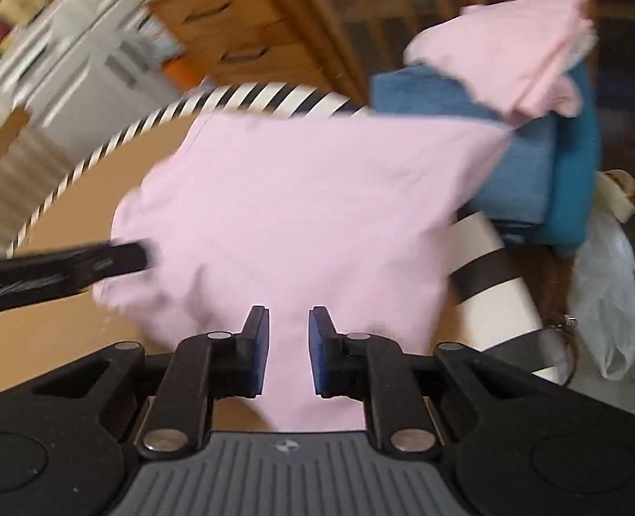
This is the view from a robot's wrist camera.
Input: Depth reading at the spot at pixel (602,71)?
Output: 19.3 in
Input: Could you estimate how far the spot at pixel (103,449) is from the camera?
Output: 2.1 in
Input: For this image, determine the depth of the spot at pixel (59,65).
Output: 42.0 in
